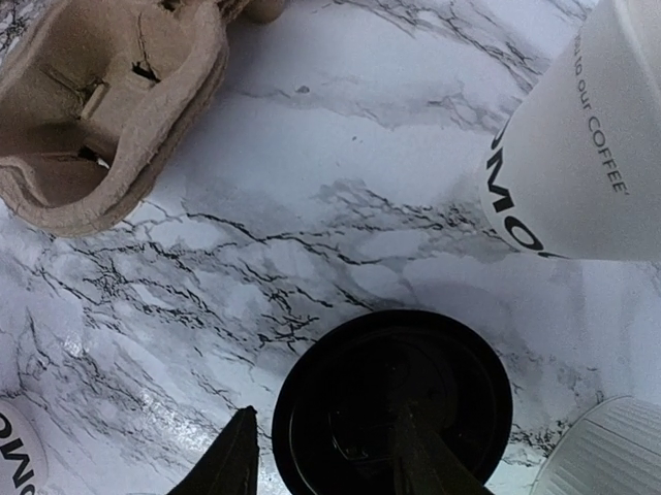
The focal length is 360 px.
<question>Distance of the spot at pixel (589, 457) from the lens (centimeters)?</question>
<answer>11.4</answer>
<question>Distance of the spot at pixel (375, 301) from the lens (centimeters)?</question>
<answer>14.5</answer>
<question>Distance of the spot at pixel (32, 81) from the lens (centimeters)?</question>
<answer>10.8</answer>
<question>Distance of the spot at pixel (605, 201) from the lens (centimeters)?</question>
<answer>6.8</answer>
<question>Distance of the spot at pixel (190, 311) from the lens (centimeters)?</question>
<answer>14.4</answer>
